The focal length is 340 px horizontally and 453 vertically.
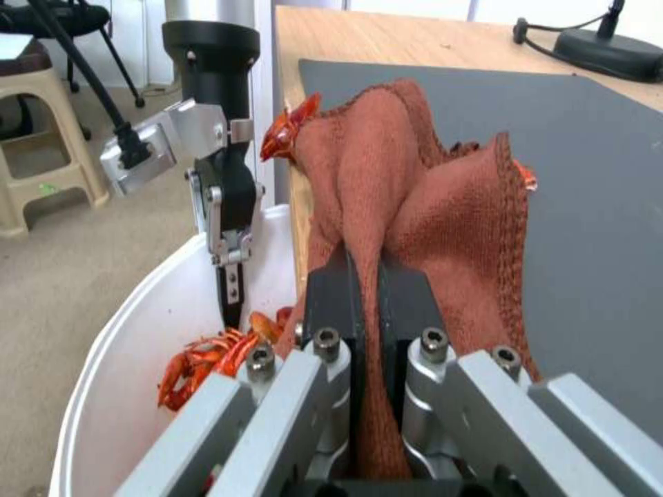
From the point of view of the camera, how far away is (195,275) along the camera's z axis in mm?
280

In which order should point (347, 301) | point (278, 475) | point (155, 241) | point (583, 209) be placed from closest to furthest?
point (278, 475)
point (347, 301)
point (583, 209)
point (155, 241)

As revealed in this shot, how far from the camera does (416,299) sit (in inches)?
4.09

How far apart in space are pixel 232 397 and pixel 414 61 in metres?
0.47

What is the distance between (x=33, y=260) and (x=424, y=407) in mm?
1495

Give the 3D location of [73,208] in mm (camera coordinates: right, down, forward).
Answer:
(-1047, -140, 1353)

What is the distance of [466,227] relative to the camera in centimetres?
15.2

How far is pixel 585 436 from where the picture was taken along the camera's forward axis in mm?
66

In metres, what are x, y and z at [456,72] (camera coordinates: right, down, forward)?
(0.162, -0.177, 0.435)

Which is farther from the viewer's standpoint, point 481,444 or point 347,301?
point 347,301

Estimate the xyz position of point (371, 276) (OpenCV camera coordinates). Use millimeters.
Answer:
(13, 6, 117)

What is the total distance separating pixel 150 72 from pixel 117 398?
267.9 centimetres

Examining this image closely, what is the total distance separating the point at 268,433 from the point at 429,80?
1.331ft

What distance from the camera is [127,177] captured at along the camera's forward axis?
22.0cm

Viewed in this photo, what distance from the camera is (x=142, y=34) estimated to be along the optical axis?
2.27m

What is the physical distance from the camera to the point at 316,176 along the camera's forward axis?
16.3cm

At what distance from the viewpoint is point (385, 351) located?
9.9 cm

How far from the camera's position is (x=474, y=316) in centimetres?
14.2

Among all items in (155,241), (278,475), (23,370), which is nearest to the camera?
(278,475)

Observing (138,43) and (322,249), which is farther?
(138,43)

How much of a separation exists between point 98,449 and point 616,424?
23.5 cm

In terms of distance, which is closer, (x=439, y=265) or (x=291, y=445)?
(x=291, y=445)
